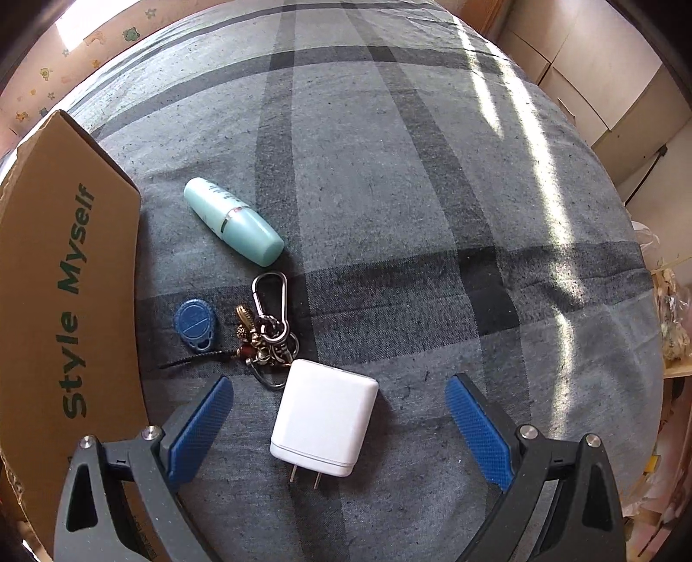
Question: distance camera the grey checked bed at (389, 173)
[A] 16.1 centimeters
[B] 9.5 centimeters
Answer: A

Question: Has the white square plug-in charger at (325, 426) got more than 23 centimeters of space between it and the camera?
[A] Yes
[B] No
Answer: B

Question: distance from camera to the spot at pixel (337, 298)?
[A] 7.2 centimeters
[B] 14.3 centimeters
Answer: B

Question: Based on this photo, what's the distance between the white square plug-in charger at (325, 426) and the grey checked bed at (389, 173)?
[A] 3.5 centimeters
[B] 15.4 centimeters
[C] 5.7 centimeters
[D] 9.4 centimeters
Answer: B

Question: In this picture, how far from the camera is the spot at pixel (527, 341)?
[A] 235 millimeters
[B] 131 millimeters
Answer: B

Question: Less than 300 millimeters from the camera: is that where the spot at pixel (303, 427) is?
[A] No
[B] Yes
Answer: B

